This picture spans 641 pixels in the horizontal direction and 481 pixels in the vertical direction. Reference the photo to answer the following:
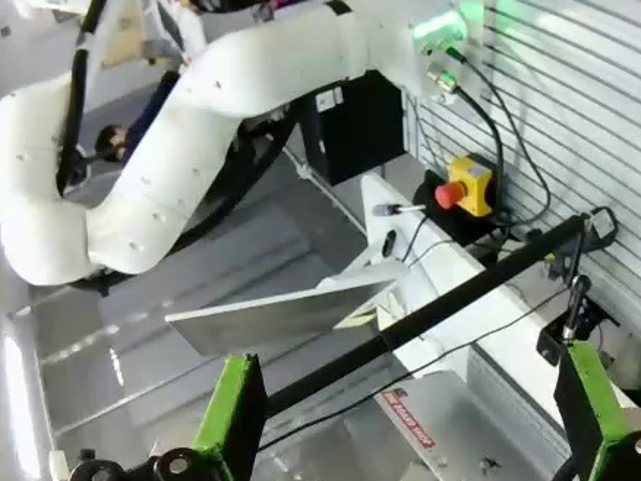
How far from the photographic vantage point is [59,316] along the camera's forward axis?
319.3 cm

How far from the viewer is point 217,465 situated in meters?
0.099

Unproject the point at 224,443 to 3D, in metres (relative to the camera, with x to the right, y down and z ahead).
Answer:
(-0.021, 0.043, 0.106)

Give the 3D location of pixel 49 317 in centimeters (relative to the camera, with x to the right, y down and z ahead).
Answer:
(-171.1, 48.5, 302.7)

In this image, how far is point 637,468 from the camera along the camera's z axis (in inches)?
3.19

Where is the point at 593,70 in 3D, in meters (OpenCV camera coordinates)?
(0.329, -0.208, 0.566)

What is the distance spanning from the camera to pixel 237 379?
129 mm

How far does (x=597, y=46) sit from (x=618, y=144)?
0.125 metres

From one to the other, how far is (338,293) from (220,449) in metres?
0.711

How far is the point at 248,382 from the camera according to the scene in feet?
0.429

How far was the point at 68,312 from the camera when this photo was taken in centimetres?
335.2

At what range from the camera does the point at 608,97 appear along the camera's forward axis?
562mm

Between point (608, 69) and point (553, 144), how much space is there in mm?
152

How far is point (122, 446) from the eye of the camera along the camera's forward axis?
2.920 m

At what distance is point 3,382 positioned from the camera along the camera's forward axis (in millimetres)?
2181
